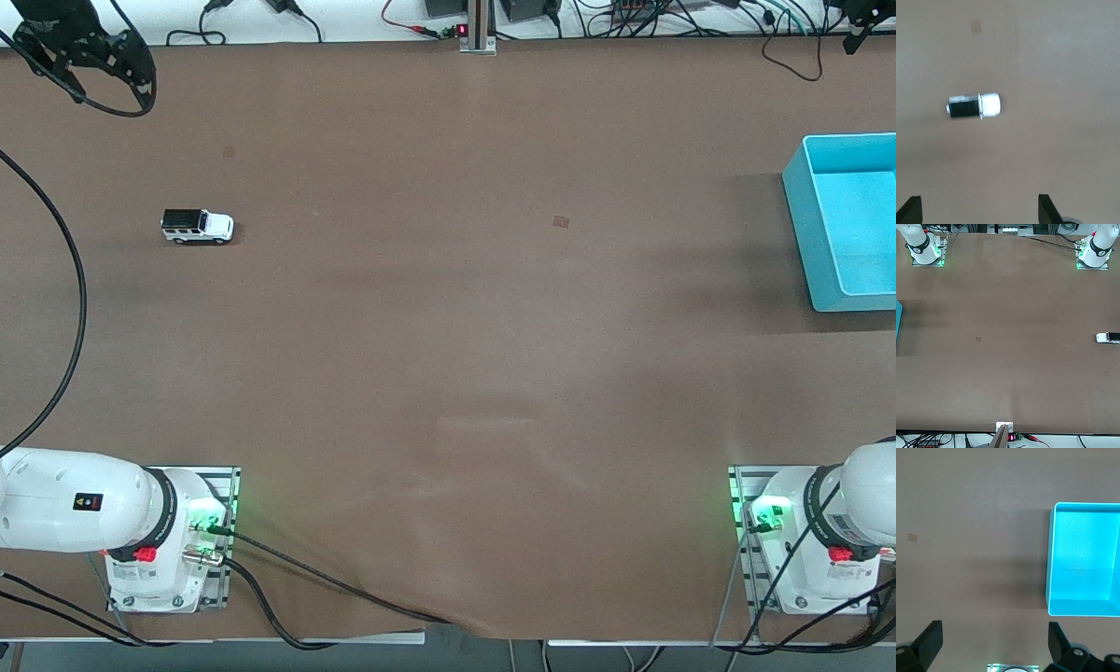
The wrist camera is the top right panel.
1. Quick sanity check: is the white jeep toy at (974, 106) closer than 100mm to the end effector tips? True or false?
False.
